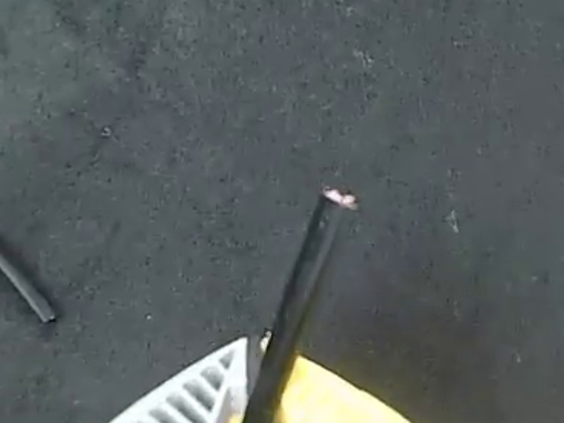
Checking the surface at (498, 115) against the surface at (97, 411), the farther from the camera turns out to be the surface at (498, 115).
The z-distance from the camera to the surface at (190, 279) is 19.8 cm.
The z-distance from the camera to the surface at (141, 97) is 20.6 cm.
